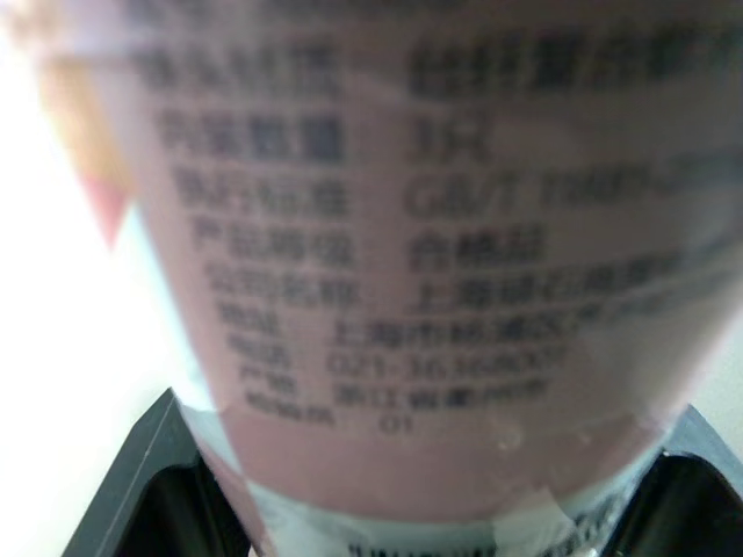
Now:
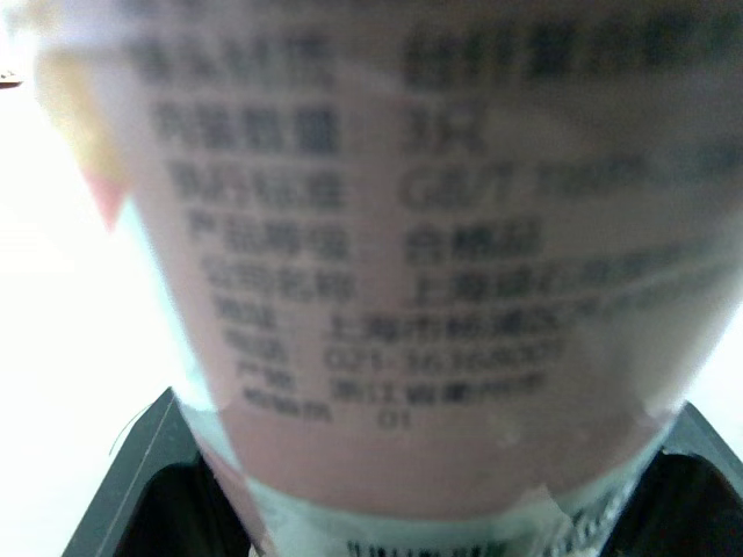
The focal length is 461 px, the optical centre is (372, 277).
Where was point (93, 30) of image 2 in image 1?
moved
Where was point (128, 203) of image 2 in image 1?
moved
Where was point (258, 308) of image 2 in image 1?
moved
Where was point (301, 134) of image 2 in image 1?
moved
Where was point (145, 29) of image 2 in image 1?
moved
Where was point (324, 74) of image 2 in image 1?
moved
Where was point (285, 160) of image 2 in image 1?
moved
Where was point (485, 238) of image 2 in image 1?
moved
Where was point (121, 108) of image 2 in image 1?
moved
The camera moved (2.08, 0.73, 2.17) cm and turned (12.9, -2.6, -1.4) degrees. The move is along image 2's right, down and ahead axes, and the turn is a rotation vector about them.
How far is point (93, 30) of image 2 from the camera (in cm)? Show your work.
In image 1: it moved, so can't triangulate
Depth ≈ 4.0 cm
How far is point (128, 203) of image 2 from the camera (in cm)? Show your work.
In image 1: it moved, so can't triangulate
Depth ≈ 4.9 cm
